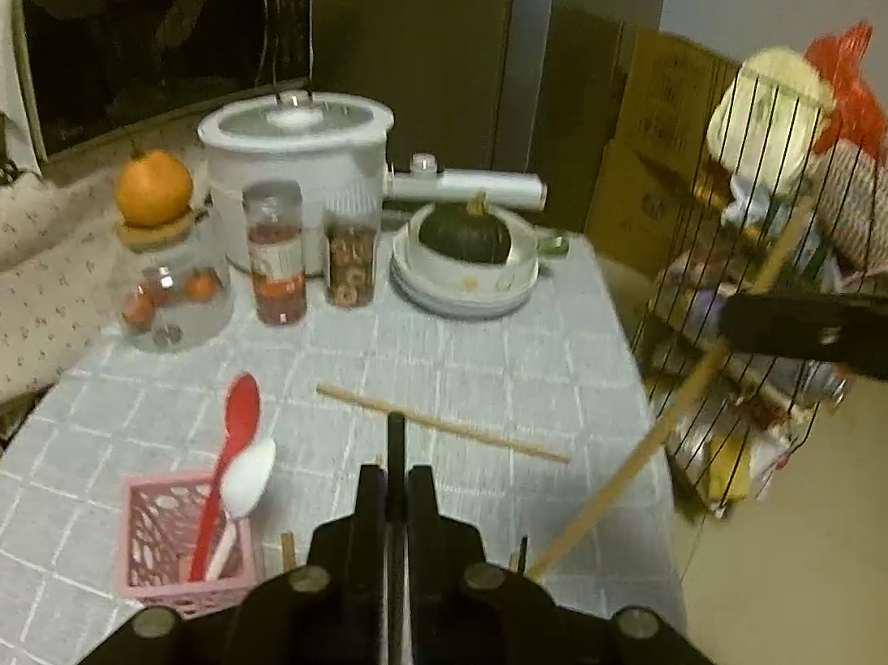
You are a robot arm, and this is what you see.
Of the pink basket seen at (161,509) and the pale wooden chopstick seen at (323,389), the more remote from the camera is the pale wooden chopstick.
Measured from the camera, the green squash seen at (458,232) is 0.506 m away.
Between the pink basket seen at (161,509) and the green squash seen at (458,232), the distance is 0.385 m.
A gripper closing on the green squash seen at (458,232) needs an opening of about 0.093 m.
